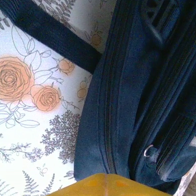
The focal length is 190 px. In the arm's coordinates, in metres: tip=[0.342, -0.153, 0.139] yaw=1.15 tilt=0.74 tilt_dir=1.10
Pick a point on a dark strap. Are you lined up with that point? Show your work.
Dark strap: at (42, 30)
Going straight down, the gripper lands at: (13, 104)
Error right in the picture ≈ 0.038 m
Error up in the picture ≈ 0.061 m
Picture right, in the arm's axes = (cos(yaw), sin(yaw)) = (cos(1.15), sin(1.15)) = (0.408, 0.913)
Picture up, in the arm's axes = (-sin(yaw), cos(yaw)) = (-0.913, 0.408)
Move = error right · picture right + error up · picture up = 0.038 · (0.408, 0.913) + 0.061 · (-0.913, 0.408) = (-0.040, 0.060) m
Target = tip + move = (0.342, -0.153) + (-0.040, 0.060) = (0.302, -0.093) m
Length of the move = √((-0.040)² + 0.060²) = 0.072 m
Lined up (within 0.02 m)? 0.072 ≥ 0.02, so no
